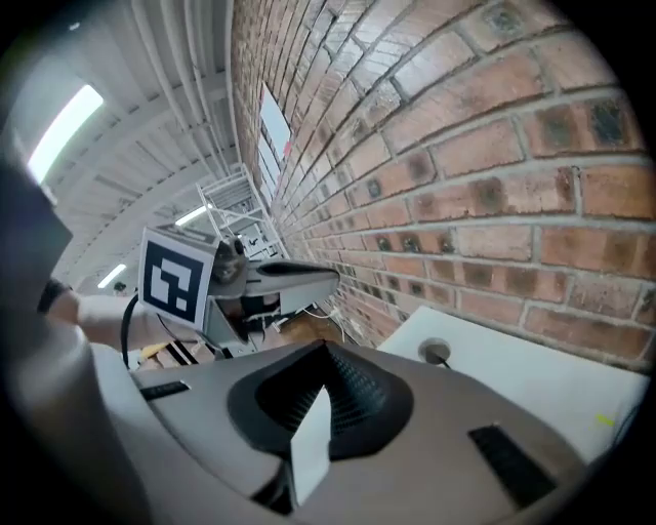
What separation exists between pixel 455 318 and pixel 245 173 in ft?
6.904

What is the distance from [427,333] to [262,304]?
300mm

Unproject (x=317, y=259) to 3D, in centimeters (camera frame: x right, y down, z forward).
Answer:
(-6.0, 0.5, 91.9)

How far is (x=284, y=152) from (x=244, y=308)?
0.666 m

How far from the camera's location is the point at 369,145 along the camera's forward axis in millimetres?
243

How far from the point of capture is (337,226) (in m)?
0.503

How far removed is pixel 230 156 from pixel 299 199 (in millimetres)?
2723

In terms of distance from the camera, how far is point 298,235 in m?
1.023

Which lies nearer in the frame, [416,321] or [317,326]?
[416,321]

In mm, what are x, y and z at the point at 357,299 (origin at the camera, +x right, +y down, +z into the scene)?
(135, 185, 677)

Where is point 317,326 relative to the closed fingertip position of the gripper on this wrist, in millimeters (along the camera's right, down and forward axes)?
(-104, 692, 1507)

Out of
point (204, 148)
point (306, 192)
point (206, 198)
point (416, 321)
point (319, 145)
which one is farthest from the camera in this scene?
point (204, 148)

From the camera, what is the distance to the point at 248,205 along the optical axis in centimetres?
238.4

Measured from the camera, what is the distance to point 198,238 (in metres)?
0.105

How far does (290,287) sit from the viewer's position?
13.3 cm

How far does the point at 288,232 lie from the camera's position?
1.256 m

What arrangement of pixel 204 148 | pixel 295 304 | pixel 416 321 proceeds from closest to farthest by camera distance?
pixel 295 304 < pixel 416 321 < pixel 204 148

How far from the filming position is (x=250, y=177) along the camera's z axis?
153.0 centimetres

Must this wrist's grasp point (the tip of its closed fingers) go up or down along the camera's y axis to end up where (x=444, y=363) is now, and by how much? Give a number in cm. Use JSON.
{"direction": "down", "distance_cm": 11.5}

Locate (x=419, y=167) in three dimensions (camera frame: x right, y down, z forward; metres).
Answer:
(0.140, -0.138, 0.192)

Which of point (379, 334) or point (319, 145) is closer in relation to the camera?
point (319, 145)

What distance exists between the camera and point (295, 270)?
0.622 ft

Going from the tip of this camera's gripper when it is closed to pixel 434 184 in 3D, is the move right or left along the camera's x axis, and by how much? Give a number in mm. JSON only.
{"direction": "right", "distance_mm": 164}

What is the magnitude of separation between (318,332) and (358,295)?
1085 millimetres

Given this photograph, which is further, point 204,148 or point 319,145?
point 204,148

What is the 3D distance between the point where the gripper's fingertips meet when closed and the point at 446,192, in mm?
241

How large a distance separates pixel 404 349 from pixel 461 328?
0.116m
